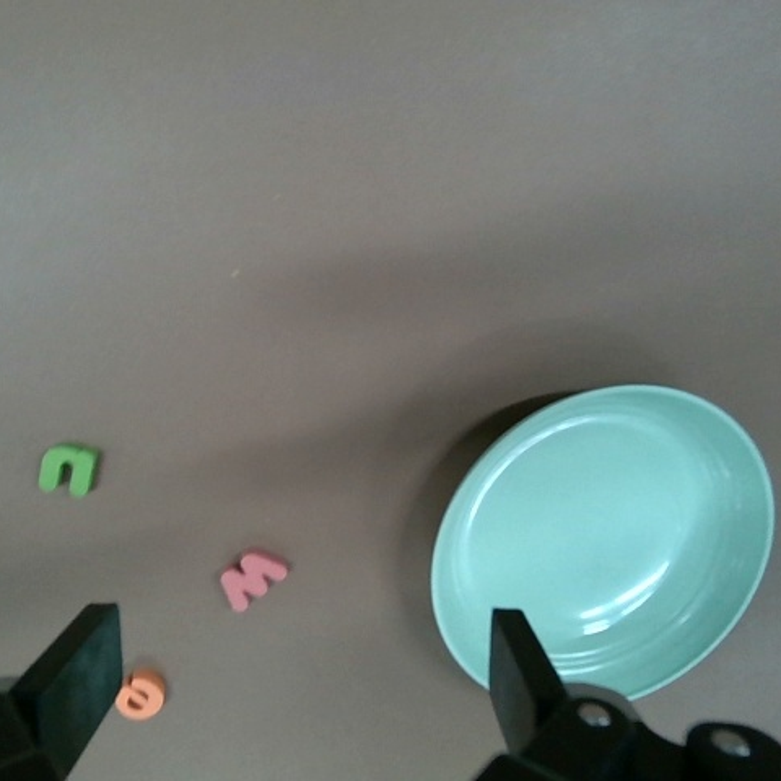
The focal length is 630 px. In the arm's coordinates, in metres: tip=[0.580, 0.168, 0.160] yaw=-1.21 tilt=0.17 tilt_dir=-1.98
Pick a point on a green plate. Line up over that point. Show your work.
Green plate: at (604, 537)
Going straight down, the gripper lands at: (287, 435)
Error right in the picture ≈ 0.179 m
Error up in the picture ≈ -0.071 m
Picture right, in the arm's axes = (cos(yaw), sin(yaw)) = (cos(-1.21), sin(-1.21)) = (0.353, -0.936)
Picture up, in the arm's axes = (-sin(yaw), cos(yaw)) = (0.936, 0.353)
Move = error right * picture right + error up * picture up = 0.179 * (0.353, -0.936) + (-0.071) * (0.936, 0.353) = (-0.003, -0.193) m
Goal = tip + move = (0.580, 0.168) + (-0.003, -0.193) = (0.577, -0.025) m
Length of the move = sqrt((-0.003)^2 + (-0.193)^2) = 0.193 m
Already lined up (within 0.02 m)? 0.193 >= 0.02, so no
